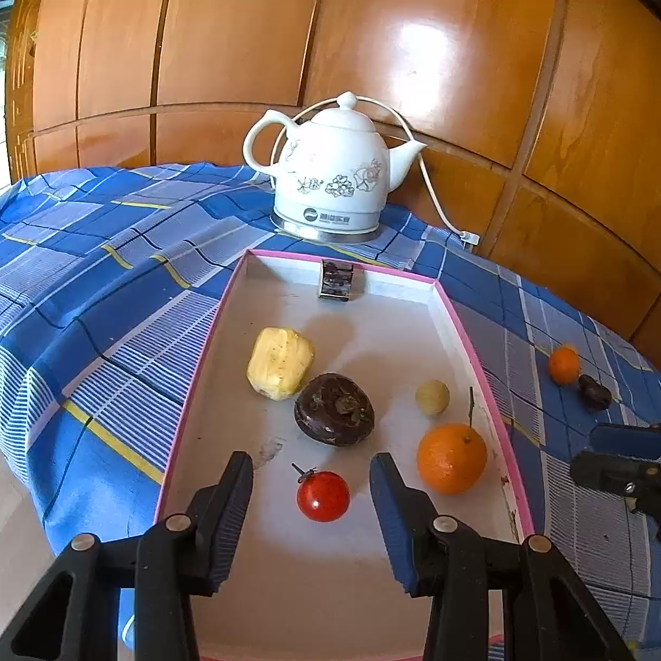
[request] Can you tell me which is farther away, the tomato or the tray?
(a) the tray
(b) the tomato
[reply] (a) the tray
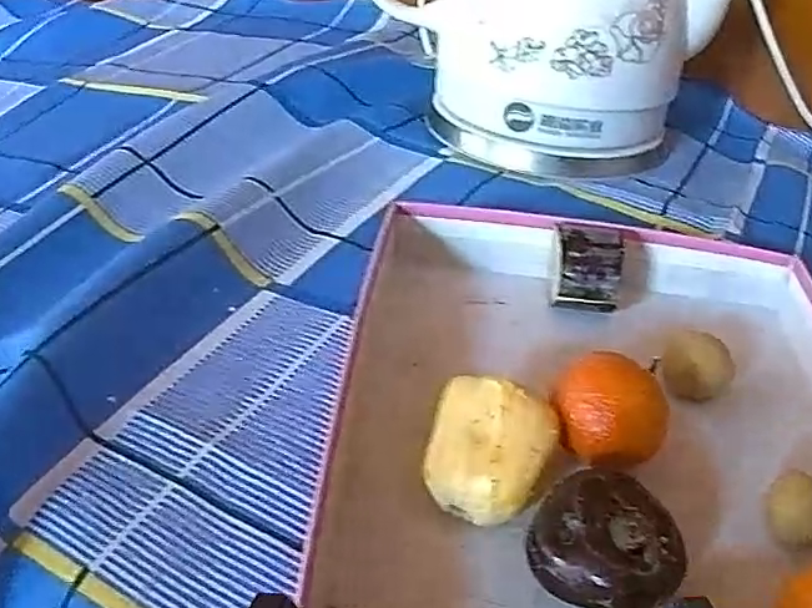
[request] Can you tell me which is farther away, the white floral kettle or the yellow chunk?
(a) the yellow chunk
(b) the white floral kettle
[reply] (b) the white floral kettle
